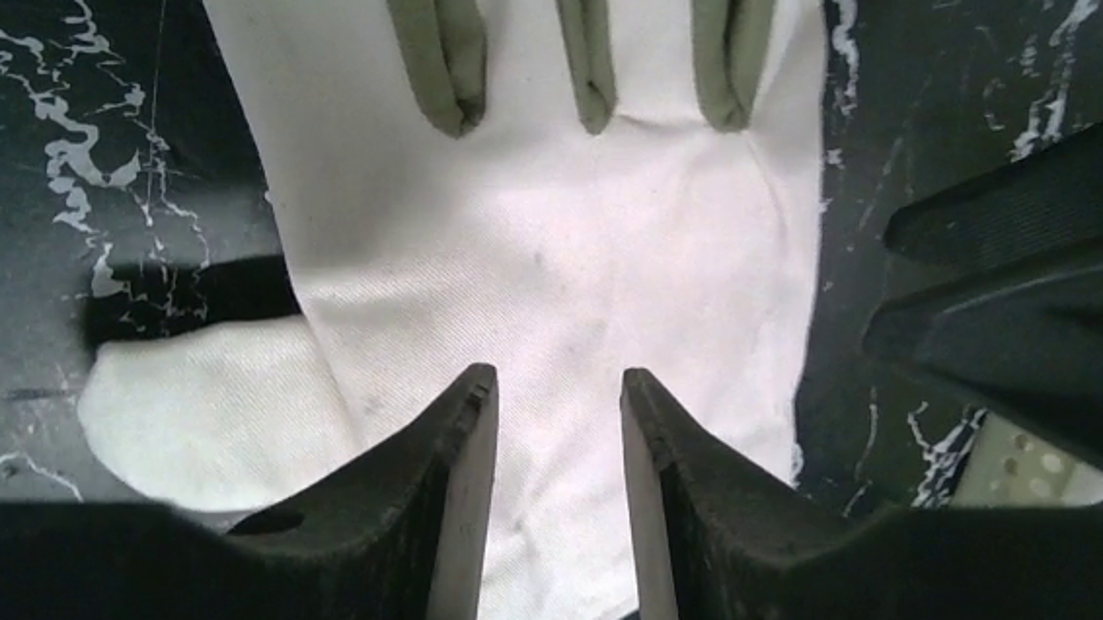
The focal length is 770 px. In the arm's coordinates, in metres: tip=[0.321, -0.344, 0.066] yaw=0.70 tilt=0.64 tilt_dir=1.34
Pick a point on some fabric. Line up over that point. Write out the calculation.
Fabric: at (558, 254)
Where the gripper would land: (478, 299)
Gap right in the picture ≈ 0.023 m
Gap up in the picture ≈ 0.006 m
Picture right, in the arm's axes = (cos(yaw), sin(yaw)) = (cos(0.70), sin(0.70)) = (0.765, 0.644)
Picture up, in the arm's axes = (-sin(yaw), cos(yaw)) = (-0.644, 0.765)
Move = gap right · picture right + gap up · picture up = 0.023 · (0.765, 0.644) + 0.006 · (-0.644, 0.765) = (0.014, 0.019) m
Goal = tip + move = (0.321, -0.344) + (0.014, 0.019) = (0.335, -0.325) m
Distance to move = √(0.014² + 0.019²) = 0.024 m
Lined up before the move (within 0.02 m)? 0.024 ≥ 0.02, so no
